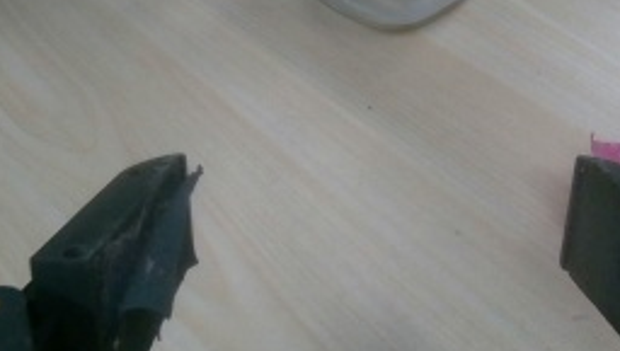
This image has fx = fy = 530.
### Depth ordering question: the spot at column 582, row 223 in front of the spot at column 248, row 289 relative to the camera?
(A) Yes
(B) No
A

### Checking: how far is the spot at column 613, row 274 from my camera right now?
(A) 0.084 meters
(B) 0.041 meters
A

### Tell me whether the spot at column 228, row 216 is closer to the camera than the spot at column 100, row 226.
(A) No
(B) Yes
A

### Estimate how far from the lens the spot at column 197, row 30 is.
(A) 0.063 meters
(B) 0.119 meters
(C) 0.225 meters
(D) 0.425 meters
C

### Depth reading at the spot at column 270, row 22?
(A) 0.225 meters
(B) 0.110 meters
A

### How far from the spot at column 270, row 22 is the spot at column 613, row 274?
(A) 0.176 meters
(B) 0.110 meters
A

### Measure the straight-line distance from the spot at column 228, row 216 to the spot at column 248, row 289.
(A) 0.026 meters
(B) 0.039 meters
A

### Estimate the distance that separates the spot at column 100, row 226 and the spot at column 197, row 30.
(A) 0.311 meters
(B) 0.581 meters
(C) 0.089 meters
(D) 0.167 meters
D

